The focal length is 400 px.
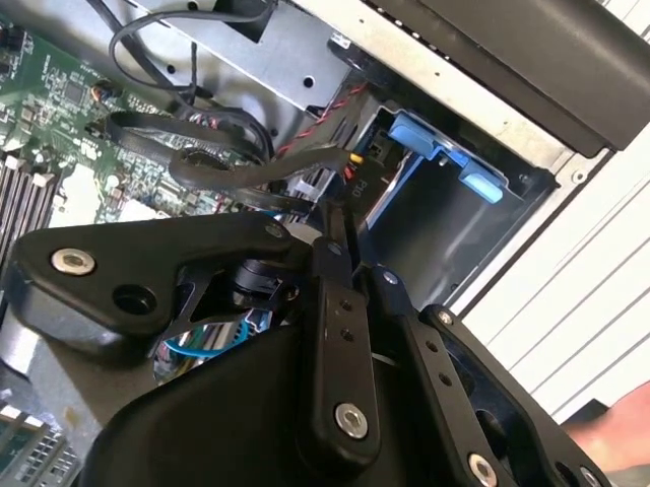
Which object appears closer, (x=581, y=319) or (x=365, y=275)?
(x=365, y=275)

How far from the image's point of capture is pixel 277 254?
109 millimetres

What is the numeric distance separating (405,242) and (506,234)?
0.279ft

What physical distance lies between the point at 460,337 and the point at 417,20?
93 mm

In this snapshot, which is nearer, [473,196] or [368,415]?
[368,415]

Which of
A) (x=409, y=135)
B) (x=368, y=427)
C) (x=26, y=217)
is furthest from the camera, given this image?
(x=26, y=217)

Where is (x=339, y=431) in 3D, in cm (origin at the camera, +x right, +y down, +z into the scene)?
(0.3, 3.0, 6.3)

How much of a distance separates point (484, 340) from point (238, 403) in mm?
339

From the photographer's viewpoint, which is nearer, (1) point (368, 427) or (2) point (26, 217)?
(1) point (368, 427)

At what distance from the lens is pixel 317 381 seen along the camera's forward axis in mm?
71

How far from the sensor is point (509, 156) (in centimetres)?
14.5

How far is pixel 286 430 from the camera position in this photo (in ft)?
0.221

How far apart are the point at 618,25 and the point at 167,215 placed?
0.934ft

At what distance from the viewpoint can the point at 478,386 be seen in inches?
3.97

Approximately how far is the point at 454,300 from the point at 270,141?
7.12 inches

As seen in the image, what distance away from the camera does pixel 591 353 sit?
36.6 centimetres

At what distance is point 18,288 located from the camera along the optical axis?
0.067 m

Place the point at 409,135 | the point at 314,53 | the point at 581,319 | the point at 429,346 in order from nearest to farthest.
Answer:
1. the point at 429,346
2. the point at 409,135
3. the point at 314,53
4. the point at 581,319

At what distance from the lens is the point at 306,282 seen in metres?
0.107

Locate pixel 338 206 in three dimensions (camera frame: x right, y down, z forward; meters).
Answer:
(0.006, -0.013, 0.152)

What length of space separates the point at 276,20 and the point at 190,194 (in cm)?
15.6

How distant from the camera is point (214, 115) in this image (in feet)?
0.879

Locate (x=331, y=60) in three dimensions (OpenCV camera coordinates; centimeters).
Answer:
(0.4, -8.5, 18.8)
